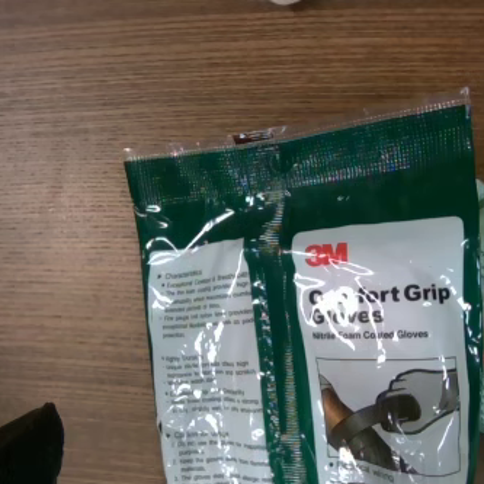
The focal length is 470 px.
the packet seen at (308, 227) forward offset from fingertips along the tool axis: 0.09 metres
